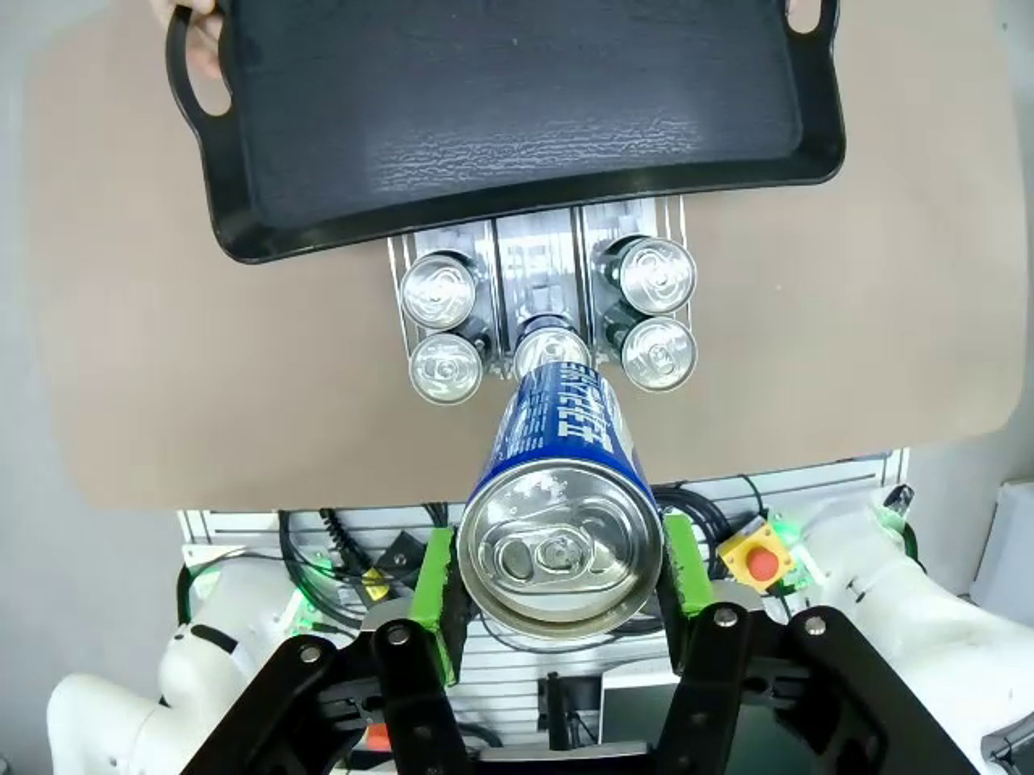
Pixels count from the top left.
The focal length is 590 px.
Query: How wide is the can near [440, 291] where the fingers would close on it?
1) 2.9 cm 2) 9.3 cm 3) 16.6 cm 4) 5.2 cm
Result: 4)
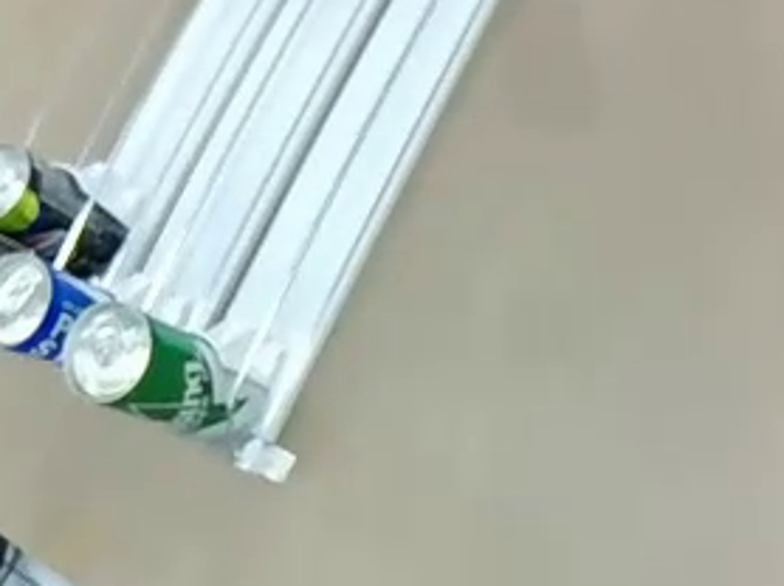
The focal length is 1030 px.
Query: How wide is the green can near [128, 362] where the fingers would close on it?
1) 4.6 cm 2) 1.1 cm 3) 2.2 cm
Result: 1)
